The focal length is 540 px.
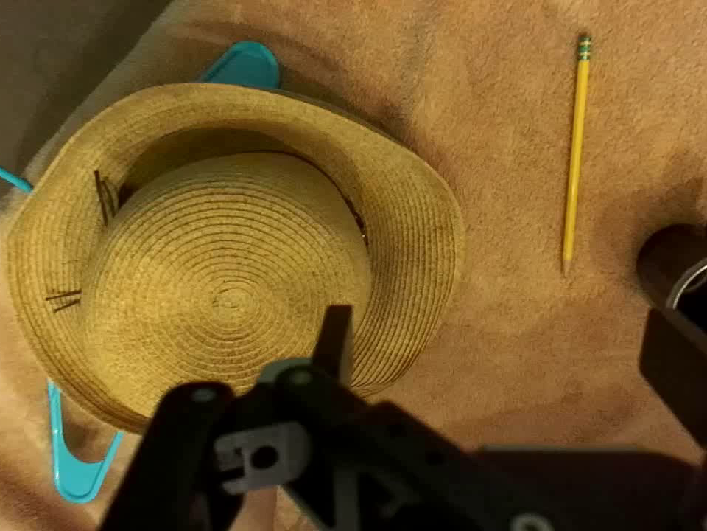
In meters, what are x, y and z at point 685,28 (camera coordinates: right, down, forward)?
(0.217, -0.155, 0.339)

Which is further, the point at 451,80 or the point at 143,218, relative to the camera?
the point at 451,80

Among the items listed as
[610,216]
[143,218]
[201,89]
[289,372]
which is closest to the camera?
[289,372]

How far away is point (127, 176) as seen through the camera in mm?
386

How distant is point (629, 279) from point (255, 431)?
37.4 centimetres

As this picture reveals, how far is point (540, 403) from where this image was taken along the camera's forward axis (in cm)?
45.4

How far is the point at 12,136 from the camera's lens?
127.7cm

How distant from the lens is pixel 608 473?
0.087 m

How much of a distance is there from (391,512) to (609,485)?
3.6 centimetres

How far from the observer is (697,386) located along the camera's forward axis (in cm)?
12.5

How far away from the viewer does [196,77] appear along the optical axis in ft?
1.320

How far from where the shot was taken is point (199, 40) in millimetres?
392

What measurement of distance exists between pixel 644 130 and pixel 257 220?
0.272 m

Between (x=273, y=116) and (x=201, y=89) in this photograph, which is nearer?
(x=201, y=89)

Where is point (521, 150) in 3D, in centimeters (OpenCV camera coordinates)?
(12.1, -8.3, 38.3)

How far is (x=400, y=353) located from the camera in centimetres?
41.7

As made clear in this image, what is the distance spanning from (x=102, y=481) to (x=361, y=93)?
1.541 feet

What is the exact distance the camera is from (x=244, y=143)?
15.24 inches

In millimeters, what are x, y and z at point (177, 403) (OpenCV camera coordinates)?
(-34, 27, 107)

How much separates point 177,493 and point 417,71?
1.109 feet

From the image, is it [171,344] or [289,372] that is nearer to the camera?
[289,372]

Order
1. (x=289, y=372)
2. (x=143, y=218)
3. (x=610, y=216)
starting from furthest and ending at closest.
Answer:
1. (x=610, y=216)
2. (x=143, y=218)
3. (x=289, y=372)

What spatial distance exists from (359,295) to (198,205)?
10.8cm
